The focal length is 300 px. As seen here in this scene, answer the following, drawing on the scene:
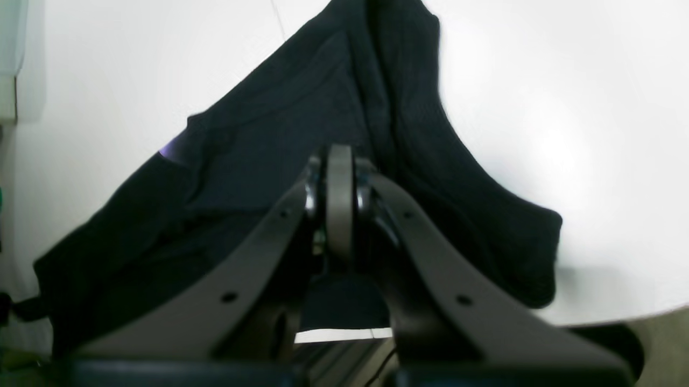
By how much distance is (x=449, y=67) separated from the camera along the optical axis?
0.601ft

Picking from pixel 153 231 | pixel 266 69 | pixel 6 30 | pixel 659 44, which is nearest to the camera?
pixel 659 44

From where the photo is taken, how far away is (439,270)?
65 mm

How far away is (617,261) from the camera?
0.493 feet

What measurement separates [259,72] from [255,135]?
53mm

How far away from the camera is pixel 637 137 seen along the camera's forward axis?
0.144 meters

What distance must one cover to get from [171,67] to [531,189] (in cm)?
35.0

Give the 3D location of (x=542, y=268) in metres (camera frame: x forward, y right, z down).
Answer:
(0.164, 0.110, 0.042)

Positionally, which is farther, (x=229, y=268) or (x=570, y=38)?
(x=570, y=38)

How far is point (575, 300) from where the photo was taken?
0.522 ft

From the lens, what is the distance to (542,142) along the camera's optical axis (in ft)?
0.535

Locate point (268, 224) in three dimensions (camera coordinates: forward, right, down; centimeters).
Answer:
(8.2, -2.1, 0.9)

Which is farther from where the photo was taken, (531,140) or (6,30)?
(6,30)

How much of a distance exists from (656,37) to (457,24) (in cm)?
9.5

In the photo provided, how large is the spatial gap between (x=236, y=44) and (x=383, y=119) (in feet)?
0.541

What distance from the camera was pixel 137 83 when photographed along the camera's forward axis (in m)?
0.343

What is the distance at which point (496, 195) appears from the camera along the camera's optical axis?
174mm
